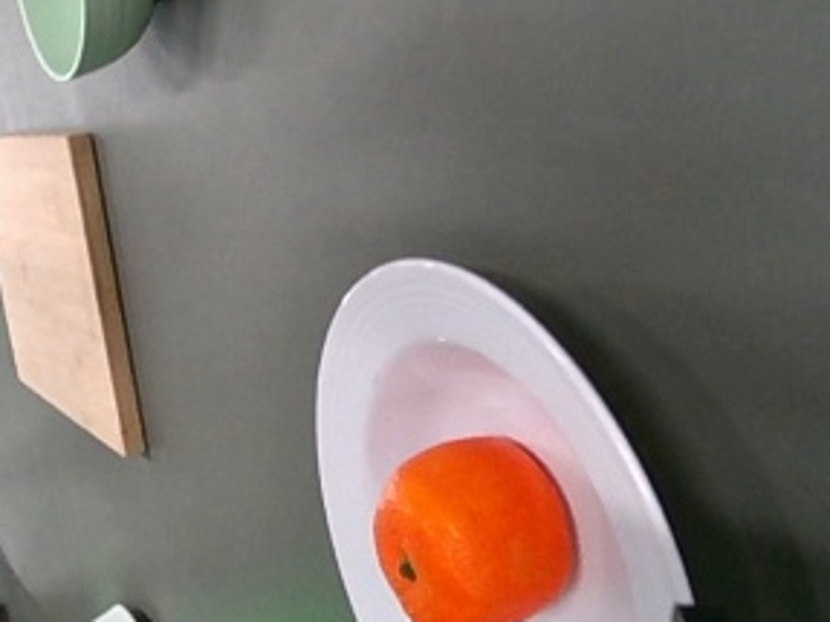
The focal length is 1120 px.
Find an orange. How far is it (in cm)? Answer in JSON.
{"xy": [478, 539], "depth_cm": 36.4}
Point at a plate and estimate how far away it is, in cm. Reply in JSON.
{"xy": [415, 331], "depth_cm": 40.8}
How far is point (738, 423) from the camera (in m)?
0.319
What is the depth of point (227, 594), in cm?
73.0
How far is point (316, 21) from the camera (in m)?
0.480
